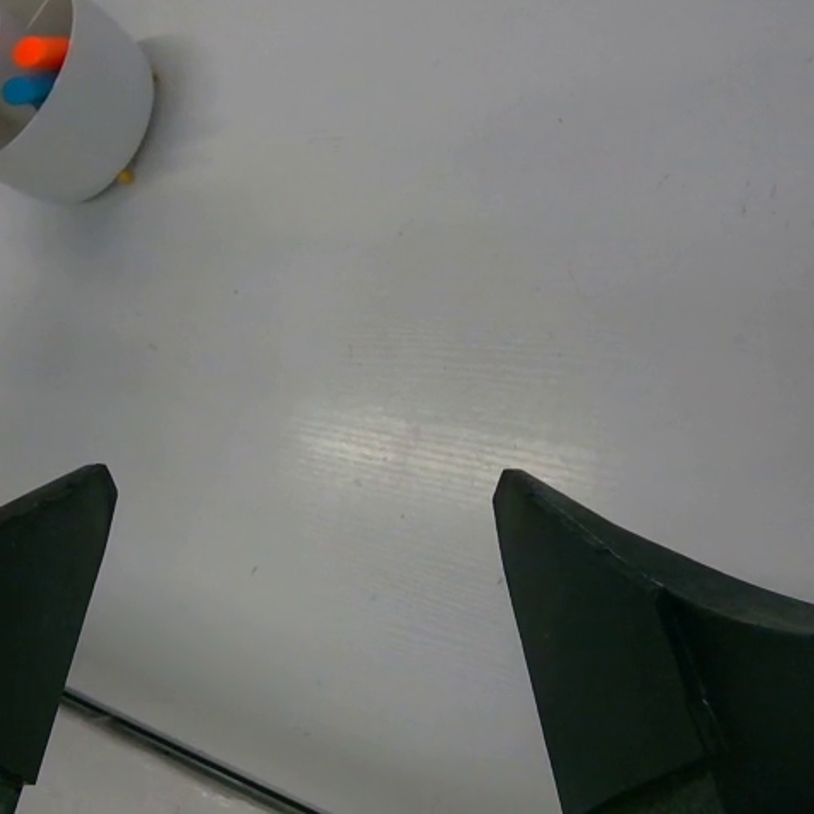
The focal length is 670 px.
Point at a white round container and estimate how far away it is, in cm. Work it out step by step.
Pixel: (84, 134)
Endpoints: (31, 194), (123, 31)
Size in pixels = √((123 − 31)² + (194 − 31)²) = 187 px
True size ≈ 13.3 cm
Distance = focal length × true size ÷ size in pixels = 670 × 13.3 ÷ 187 = 47.7 cm
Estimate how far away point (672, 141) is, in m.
0.324
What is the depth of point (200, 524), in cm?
42.1
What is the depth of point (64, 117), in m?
0.443
